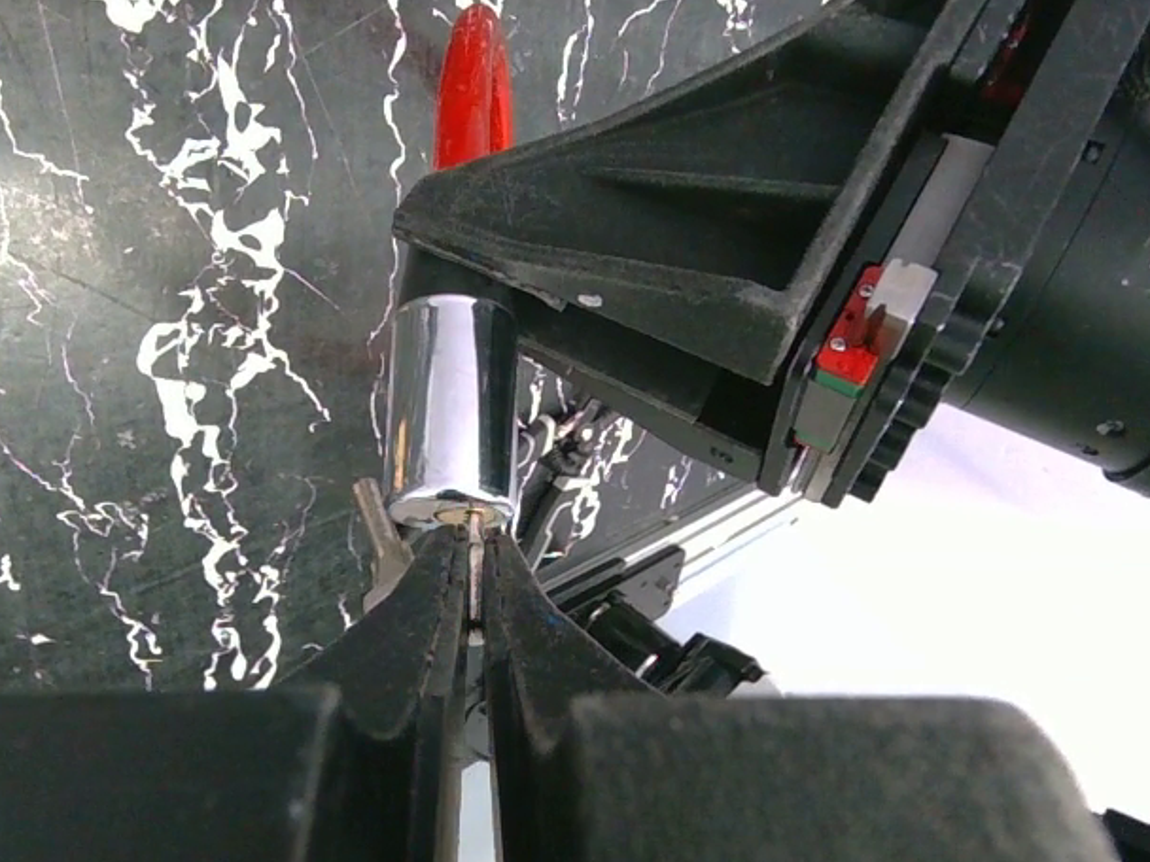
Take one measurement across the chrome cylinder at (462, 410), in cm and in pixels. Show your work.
Physical size ≈ 2.2 cm
Opposite edges: (391, 410), (514, 411)
Apparent size = √((514 - 391)² + (411 - 410)²) = 123 px
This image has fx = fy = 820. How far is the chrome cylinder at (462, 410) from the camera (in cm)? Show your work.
Distance = focal length · physical size / apparent size = 820 · 2.2 / 123 = 14.7 cm
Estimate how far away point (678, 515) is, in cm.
62.6
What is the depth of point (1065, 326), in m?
0.12
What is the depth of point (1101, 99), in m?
0.11
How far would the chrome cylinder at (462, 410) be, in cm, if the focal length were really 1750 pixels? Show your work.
Distance = focal length · physical size / apparent size = 1750 · 2.2 / 123 = 31.3 cm
